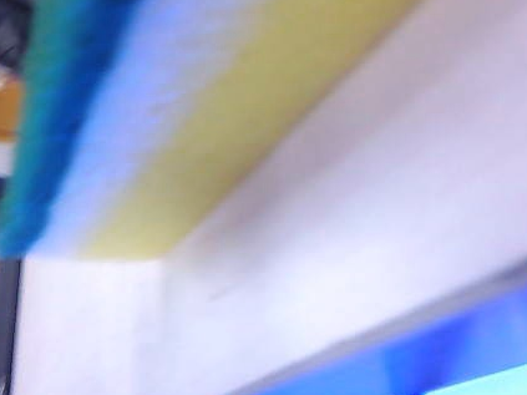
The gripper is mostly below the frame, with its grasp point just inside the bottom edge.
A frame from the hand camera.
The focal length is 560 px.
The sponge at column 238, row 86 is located 58 mm from the end effector's fingertips.
